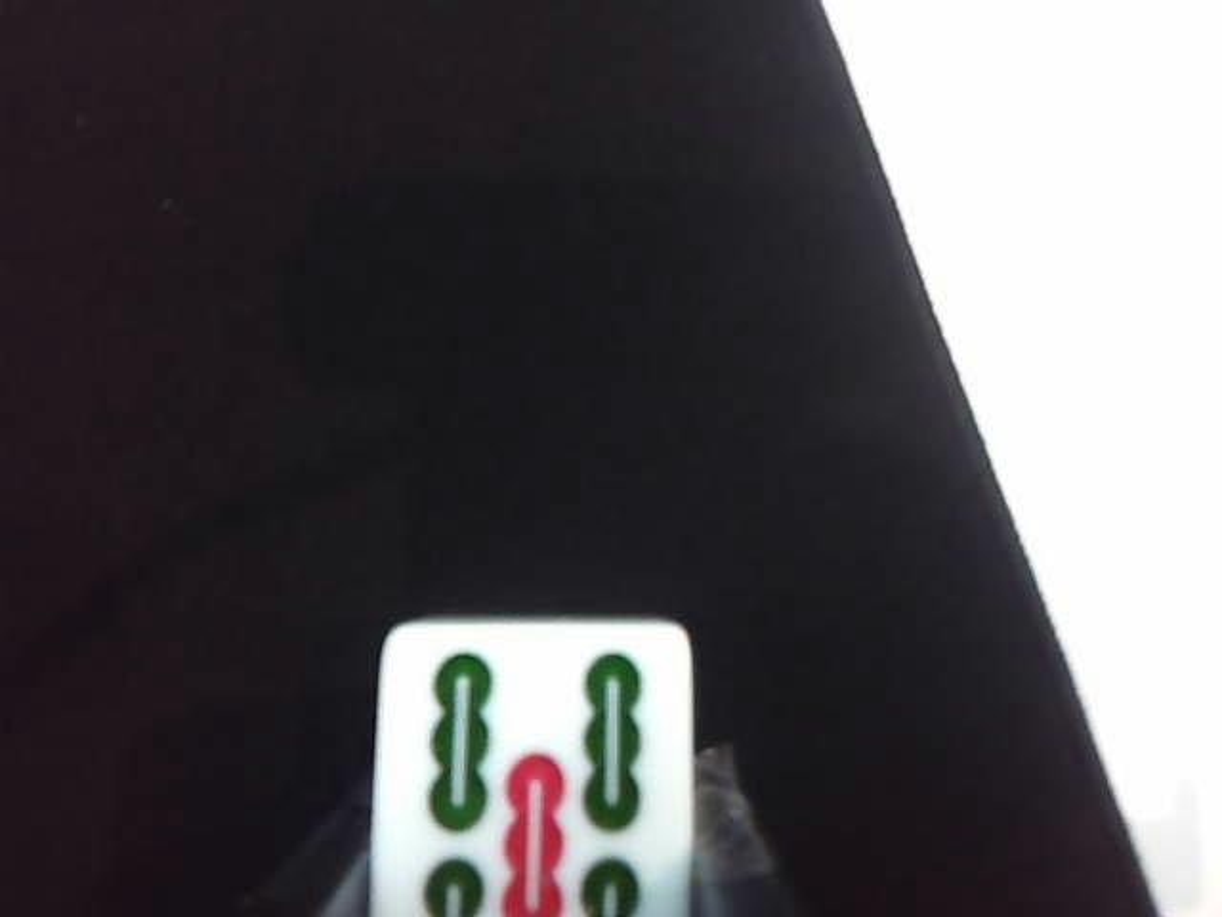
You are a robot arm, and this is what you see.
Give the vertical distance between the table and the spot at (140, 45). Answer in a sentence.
Its height is 0.0 cm.
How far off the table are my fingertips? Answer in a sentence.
I'd estimate 1.5 cm.
